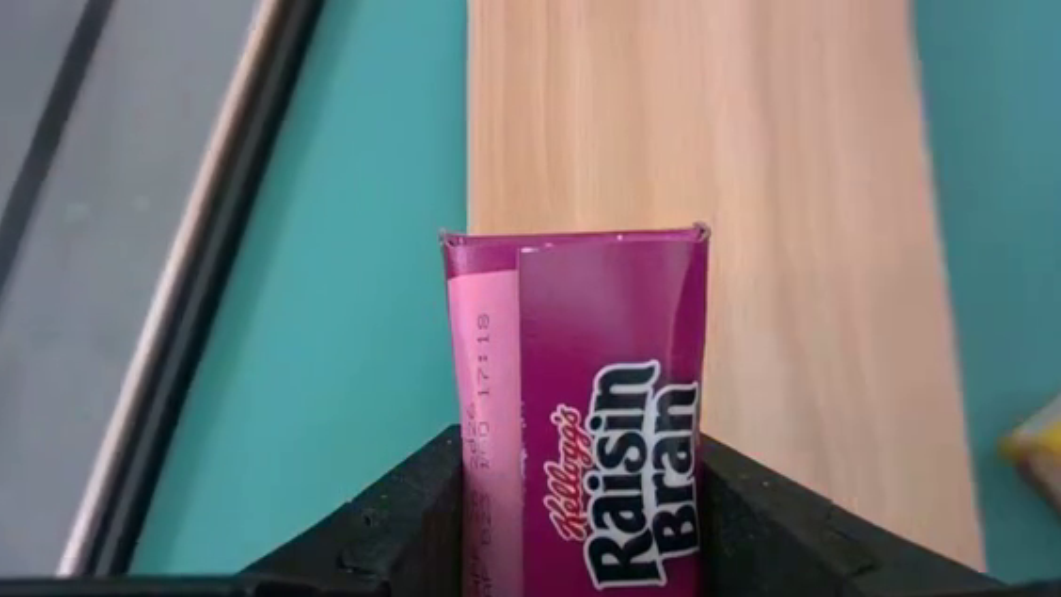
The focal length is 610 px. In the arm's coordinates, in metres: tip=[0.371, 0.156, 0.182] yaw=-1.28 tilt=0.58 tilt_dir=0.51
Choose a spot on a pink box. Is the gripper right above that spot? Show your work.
Pink box: pixel (580, 462)
Going straight down, the gripper lands at: (574, 451)
Gap right in the image ~ 0.002 m
Gap up in the image ~ -0.003 m
Image right, in the arm's axes = (cos(yaw), sin(yaw)) = (cos(-1.28), sin(-1.28)) = (0.287, -0.958)
Image up, in the arm's axes = (-sin(yaw), cos(yaw)) = (0.958, 0.287)
Move = gap right * image right + gap up * image up = 0.002 * (0.287, -0.958) + (-0.003) * (0.958, 0.287) = (-0.002, -0.003) m
New position = tip + move = (0.371, 0.156) + (-0.002, -0.003) = (0.369, 0.153) m
Distance to move = sqrt((-0.002)**2 + (-0.003)**2) = 0.004 m
Lined up (within 0.02 m)? 0.004 < 0.02, so yes
